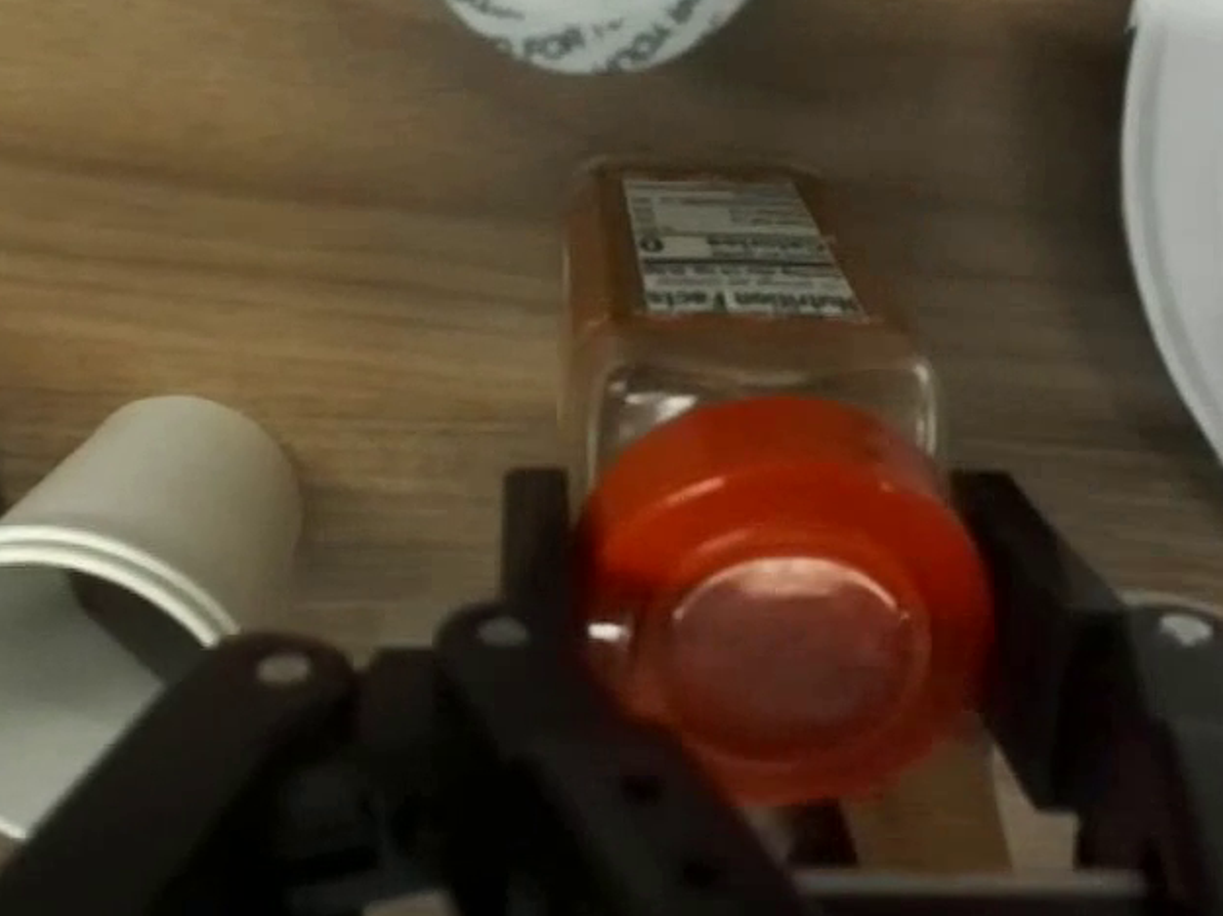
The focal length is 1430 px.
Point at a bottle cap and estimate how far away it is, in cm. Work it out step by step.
Location: (784, 581)
Edge pixels: (685, 416), (878, 783)
Apparent size = sqrt((878 - 685)**2 + (783 - 416)**2) = 415 px
Physical size ~ 4.2 cm
Depth = focal length * physical size / apparent size = 1430 * 4.2 / 415 = 14.5 cm
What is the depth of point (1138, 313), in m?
0.24
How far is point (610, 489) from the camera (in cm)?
15.0
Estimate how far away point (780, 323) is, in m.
0.17
